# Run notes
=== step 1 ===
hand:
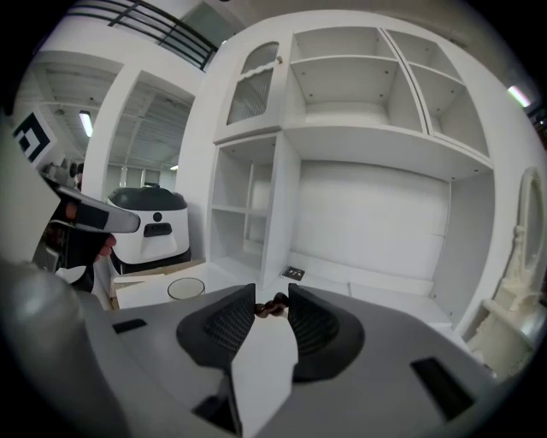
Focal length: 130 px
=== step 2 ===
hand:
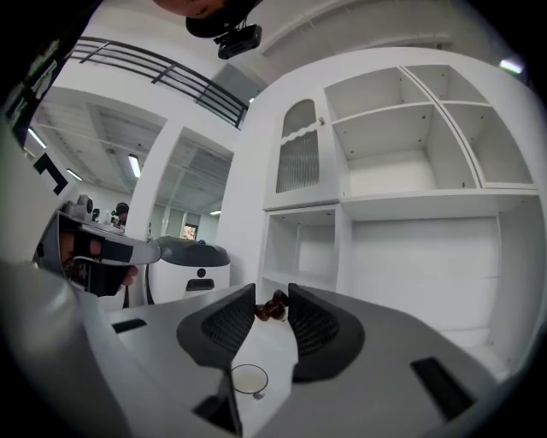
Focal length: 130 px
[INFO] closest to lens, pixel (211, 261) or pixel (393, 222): pixel (393, 222)
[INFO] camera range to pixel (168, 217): 456 centimetres
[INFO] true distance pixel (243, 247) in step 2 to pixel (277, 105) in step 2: 156 centimetres
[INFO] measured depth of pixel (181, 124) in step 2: 111 centimetres
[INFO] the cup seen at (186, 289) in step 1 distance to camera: 24 centimetres
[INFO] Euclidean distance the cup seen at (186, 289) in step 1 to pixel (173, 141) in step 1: 383 centimetres
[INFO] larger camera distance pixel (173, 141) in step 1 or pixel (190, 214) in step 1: pixel (173, 141) in step 1
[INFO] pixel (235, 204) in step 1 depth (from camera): 59 centimetres
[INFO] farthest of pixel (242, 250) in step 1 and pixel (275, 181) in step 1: pixel (242, 250) in step 1
